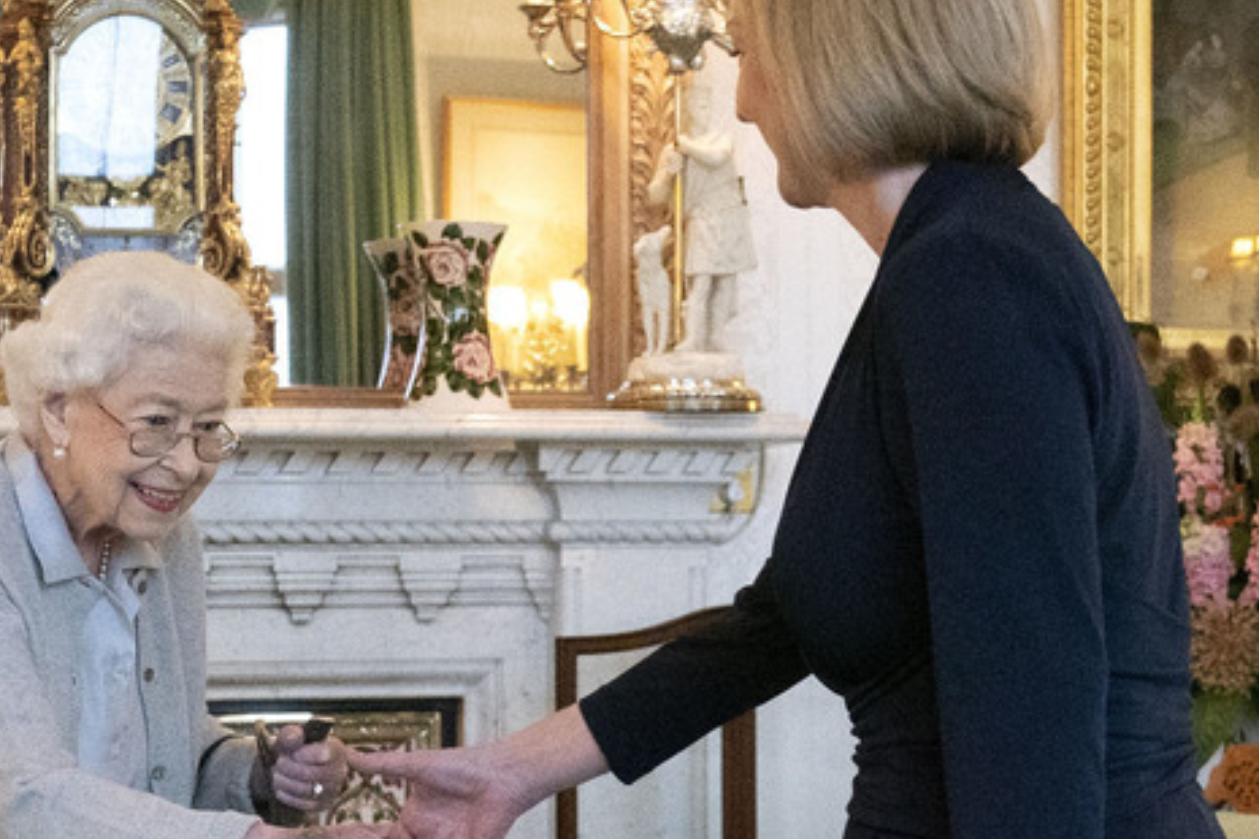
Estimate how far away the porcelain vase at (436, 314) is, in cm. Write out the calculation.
Edges: (436, 220), (436, 405)
Real size ~ 33.0 cm
Size in the image = 405 - 220 = 185 px
Focal length ~ 2220 px
Depth = focal length * real size / size in the image = 2220 * 33.0 / 185 = 396.0 cm
